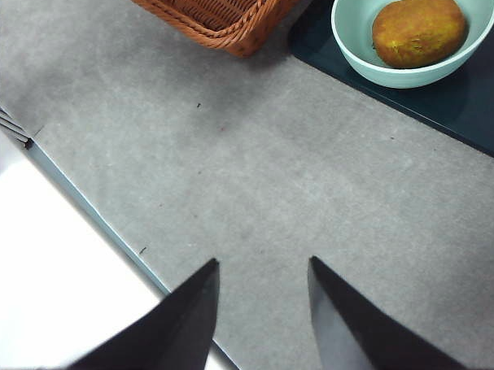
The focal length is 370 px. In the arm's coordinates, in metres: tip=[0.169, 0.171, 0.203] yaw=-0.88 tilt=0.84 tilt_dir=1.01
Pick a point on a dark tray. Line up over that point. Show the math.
Dark tray: at (469, 105)
Going straight down, the gripper lands at: (340, 311)
Offset right in the picture ≈ 0.118 m
Offset up in the picture ≈ 0.158 m
Picture right, in the arm's axes = (cos(yaw), sin(yaw)) = (cos(-0.88), sin(-0.88)) = (0.637, -0.771)
Picture up, in the arm's axes = (-sin(yaw), cos(yaw)) = (0.771, 0.637)
Move = offset right × picture right + offset up × picture up = 0.118 × (0.637, -0.771) + 0.158 × (0.771, 0.637) = (0.197, 0.010) m
Target = tip + move = (0.169, 0.171) + (0.197, 0.010) = (0.366, 0.181) m
Length of the move = √(0.197² + 0.010²) = 0.197 m
Lined up before moving (within 0.02 m)? 0.197 ≥ 0.02, so no
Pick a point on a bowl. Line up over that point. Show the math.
Bowl: at (357, 6)
Going straight down, the gripper lands at: (340, 311)
Offset right in the picture ≈ 0.040 m
Offset up in the picture ≈ 0.251 m
Picture right, in the arm's axes = (cos(yaw), sin(yaw)) = (cos(-0.88), sin(-0.88)) = (0.637, -0.771)
Picture up, in the arm's axes = (-sin(yaw), cos(yaw)) = (0.771, 0.637)
Move = offset right × picture right + offset up × picture up = 0.040 × (0.637, -0.771) + 0.251 × (0.771, 0.637) = (0.219, 0.129) m
Target = tip + move = (0.169, 0.171) + (0.219, 0.129) = (0.388, 0.300) m
Length of the move = √(0.219² + 0.129²) = 0.254 m
Lined up before moving (within 0.02 m)? 0.254 ≥ 0.02, so no
